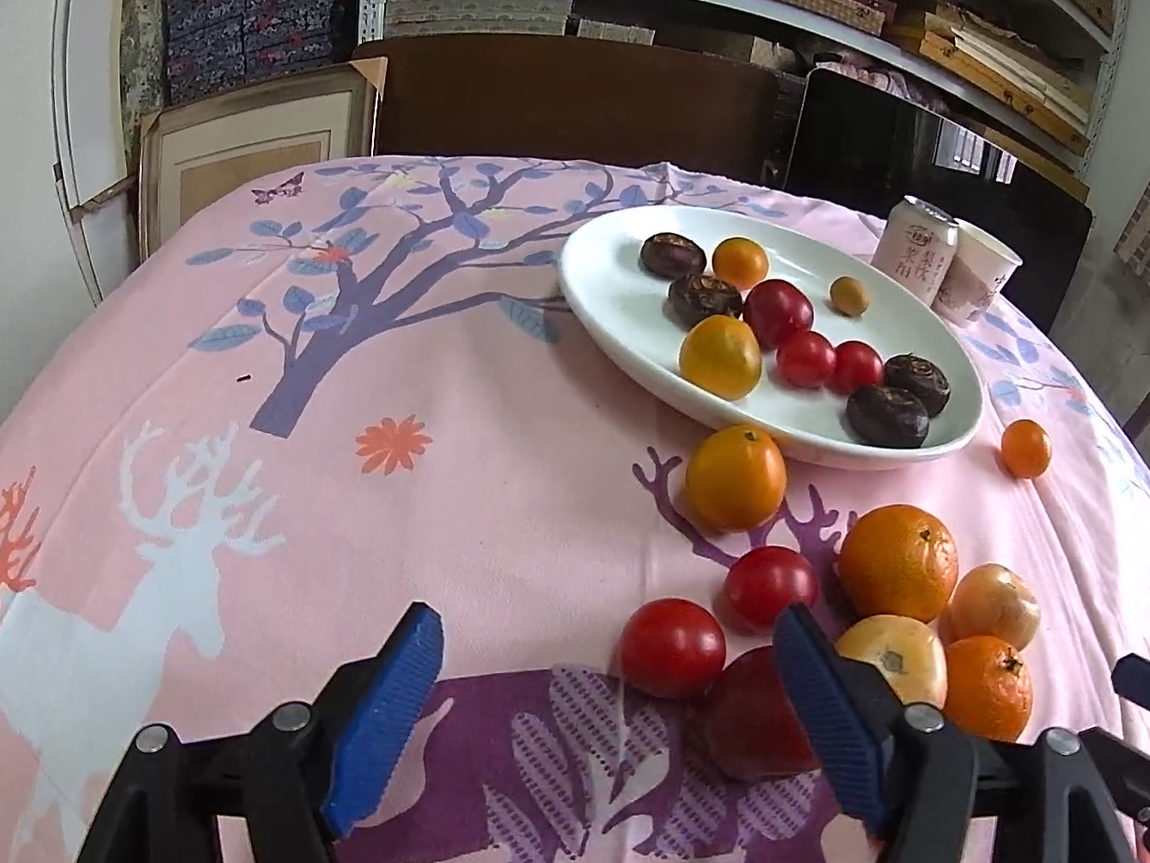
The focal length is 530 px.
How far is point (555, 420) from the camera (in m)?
0.22
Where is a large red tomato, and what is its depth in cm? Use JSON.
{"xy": [769, 578], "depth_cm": 15.8}
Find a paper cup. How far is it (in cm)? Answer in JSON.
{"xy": [980, 268], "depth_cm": 34.2}
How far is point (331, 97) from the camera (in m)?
0.76
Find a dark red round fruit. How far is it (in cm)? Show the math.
Position in the image: (669, 640)
Edges: (618, 648), (725, 648)
Size in pixels = 725 - 618 = 107 px
Real size ≈ 3.1 cm
Depth = focal length · real size / size in pixels = 530 · 3.1 / 107 = 15.4 cm
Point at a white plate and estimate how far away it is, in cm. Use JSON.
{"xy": [616, 299], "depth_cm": 28.9}
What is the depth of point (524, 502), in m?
0.19
